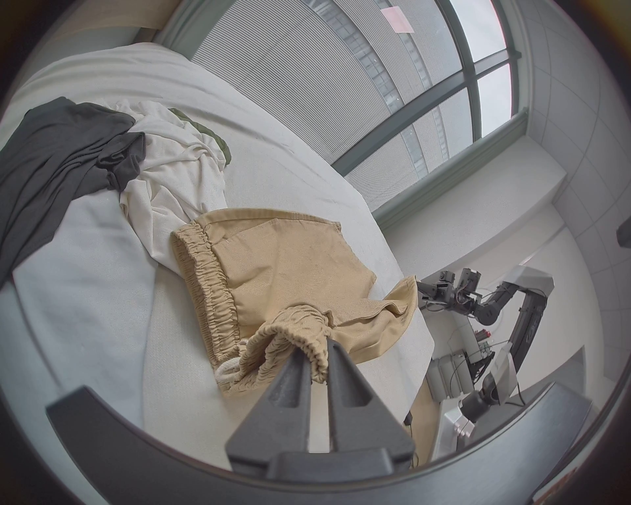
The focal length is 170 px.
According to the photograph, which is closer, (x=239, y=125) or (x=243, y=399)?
(x=243, y=399)

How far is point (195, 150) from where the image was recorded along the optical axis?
170mm

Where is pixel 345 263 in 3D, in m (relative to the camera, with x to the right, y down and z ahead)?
(0.084, 0.028, 0.464)

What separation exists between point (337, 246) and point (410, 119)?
1.364 m

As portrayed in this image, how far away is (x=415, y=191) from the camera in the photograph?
158.9 cm

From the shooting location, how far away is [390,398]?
292 mm

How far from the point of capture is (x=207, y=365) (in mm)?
126

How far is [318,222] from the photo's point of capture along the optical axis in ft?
1.497

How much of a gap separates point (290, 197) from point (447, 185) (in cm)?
206.9

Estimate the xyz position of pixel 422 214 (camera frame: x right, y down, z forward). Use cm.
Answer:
(130.5, -46.7, 184.0)

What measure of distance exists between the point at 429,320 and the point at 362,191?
2026 mm

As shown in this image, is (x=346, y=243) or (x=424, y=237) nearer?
(x=346, y=243)

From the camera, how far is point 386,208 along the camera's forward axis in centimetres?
174.2

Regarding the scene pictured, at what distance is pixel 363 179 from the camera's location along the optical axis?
5.137 feet

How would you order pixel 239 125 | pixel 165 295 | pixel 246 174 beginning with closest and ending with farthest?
pixel 165 295, pixel 246 174, pixel 239 125

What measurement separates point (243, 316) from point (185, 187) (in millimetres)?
150

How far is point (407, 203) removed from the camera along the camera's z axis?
1708 millimetres

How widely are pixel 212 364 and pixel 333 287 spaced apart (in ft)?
0.879

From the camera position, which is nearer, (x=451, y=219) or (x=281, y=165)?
(x=281, y=165)

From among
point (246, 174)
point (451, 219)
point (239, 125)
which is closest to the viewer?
point (246, 174)

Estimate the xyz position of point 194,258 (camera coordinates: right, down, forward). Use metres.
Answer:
(-0.106, 0.005, 0.131)

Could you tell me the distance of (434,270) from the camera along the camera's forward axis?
5.508ft

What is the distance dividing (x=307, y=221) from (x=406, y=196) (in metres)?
1.659
